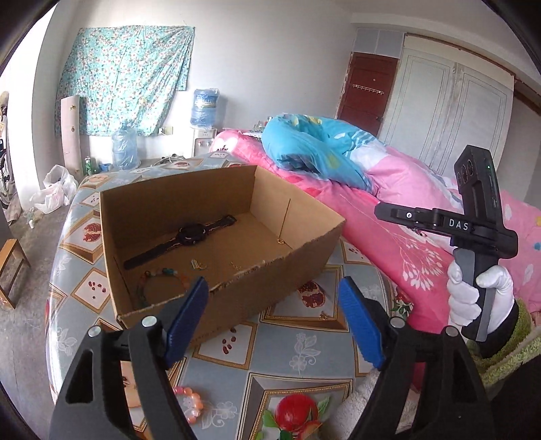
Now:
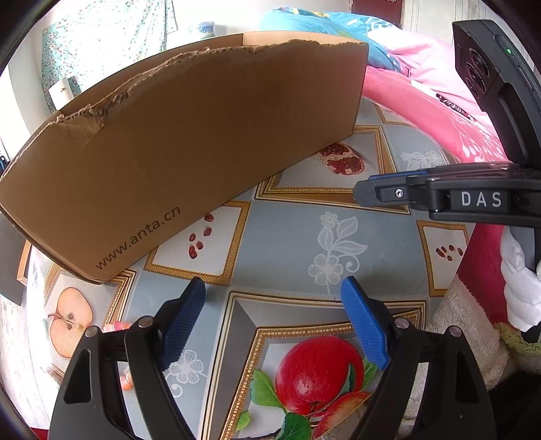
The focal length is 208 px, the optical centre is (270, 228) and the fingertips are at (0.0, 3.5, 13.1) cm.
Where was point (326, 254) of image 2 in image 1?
[298, 355]
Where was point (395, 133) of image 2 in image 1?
[351, 272]
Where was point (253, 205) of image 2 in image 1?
[259, 325]
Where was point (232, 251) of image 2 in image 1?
[249, 351]
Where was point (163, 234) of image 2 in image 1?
[206, 338]
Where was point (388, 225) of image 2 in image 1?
[334, 339]
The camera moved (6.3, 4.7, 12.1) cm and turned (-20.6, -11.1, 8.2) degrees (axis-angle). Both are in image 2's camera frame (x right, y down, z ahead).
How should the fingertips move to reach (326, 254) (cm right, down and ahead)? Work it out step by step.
Same point in image 1: (298, 355)
Lens distortion: too large to triangulate
Estimated depth: about 13.6 cm
Right of the camera = (x - centre x) * depth / focal length = (326 - 270) * 13.6 / 208 = 3.7 cm
Down from the camera = (y - centre y) * depth / focal length = (254 - 228) * 13.6 / 208 = 1.7 cm
Offset = (right, down, depth) - fingertips = (3.7, 1.7, 13.6) - (0.0, 3.5, 13.1) = (3.7, -1.8, 0.5) cm
Between the fingers? maybe
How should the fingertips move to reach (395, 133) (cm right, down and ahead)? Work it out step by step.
Same point in image 1: (351, 272)
Lens distortion: too large to triangulate
Estimated depth: about 20.7 cm
Right of the camera: about 15.5 cm
Down from the camera: about -11.8 cm
Offset = (right, down, depth) - fingertips = (15.5, -11.8, 20.7) - (0.0, 3.5, 13.1) = (15.5, -15.3, 7.6) cm
Between the fingers? no
